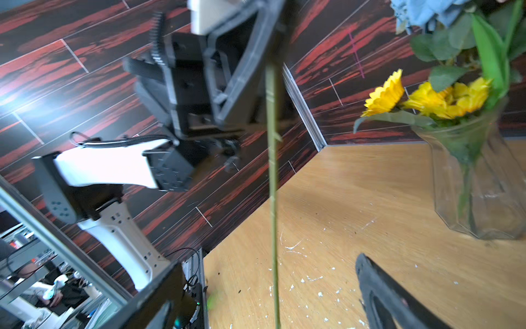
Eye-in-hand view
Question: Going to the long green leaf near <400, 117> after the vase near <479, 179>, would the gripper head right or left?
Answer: left

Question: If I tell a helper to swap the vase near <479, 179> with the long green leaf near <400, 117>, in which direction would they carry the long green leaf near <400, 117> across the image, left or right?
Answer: right

